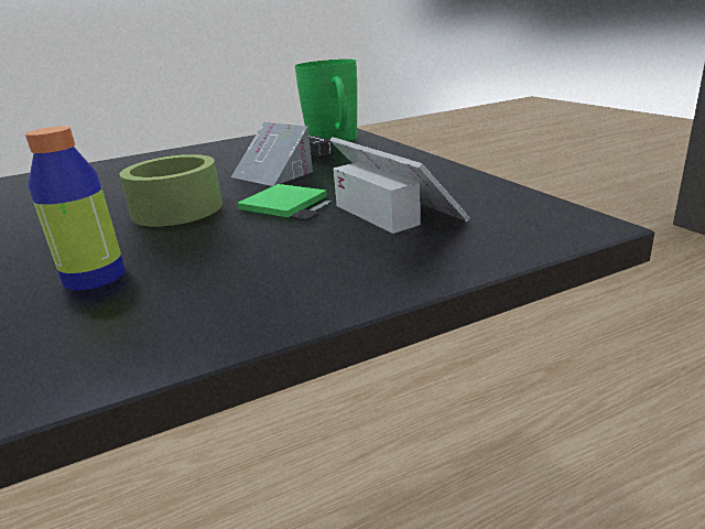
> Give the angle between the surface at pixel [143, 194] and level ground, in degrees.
90
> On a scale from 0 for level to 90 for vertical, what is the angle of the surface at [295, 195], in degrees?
0
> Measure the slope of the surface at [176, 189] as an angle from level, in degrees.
90
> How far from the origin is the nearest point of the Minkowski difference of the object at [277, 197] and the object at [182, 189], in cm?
2.2
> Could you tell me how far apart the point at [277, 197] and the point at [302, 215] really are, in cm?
5.8
